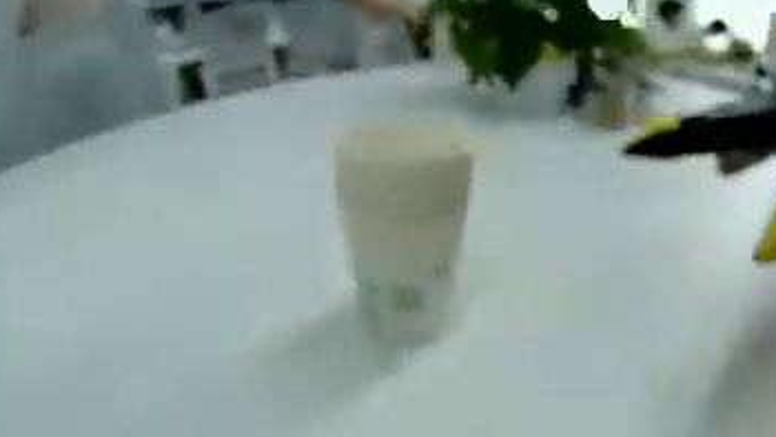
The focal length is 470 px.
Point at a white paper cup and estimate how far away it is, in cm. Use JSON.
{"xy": [402, 169], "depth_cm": 20.8}
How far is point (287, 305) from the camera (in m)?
0.307
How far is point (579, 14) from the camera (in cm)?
63.7
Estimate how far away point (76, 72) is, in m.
0.748
